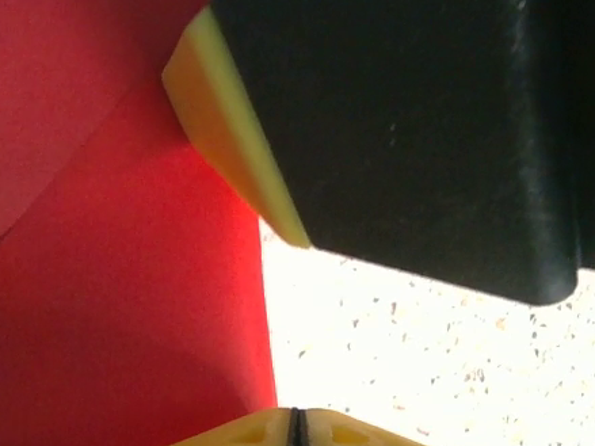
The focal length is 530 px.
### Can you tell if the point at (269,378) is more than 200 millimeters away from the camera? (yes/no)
No

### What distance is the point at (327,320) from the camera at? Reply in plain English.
125 millimeters or so.

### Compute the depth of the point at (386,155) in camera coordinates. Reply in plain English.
62 millimeters or so.

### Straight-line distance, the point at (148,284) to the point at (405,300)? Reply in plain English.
The distance is about 70 millimeters.

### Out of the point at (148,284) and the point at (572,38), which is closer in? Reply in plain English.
The point at (572,38) is in front.

